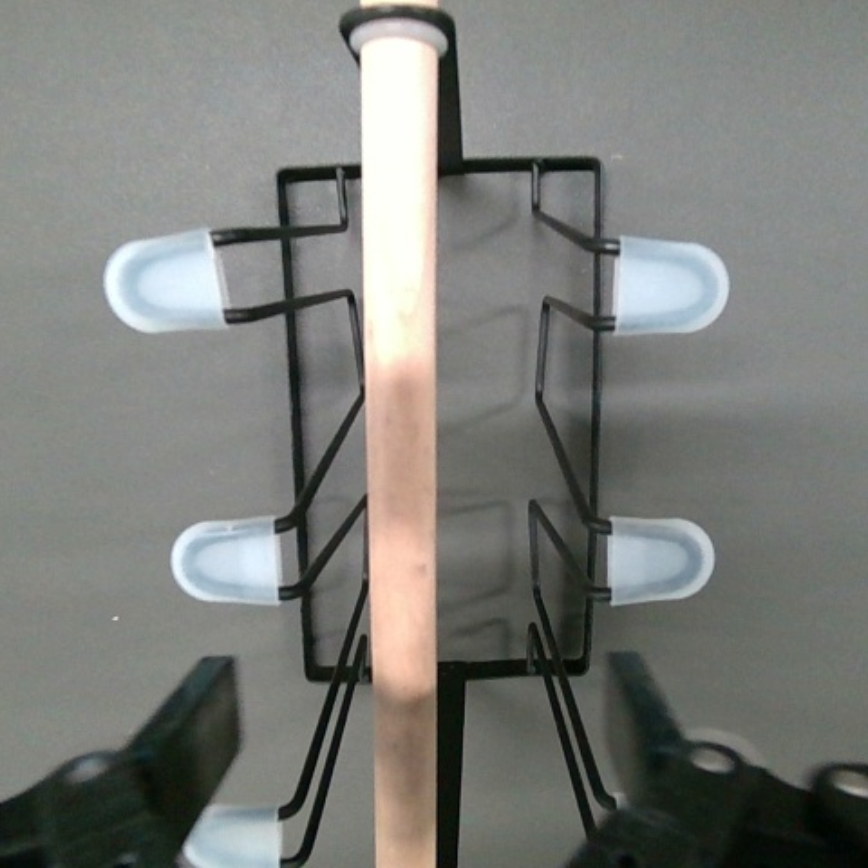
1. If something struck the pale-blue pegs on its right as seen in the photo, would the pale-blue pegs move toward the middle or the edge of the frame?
the edge
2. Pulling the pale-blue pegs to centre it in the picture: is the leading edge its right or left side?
right
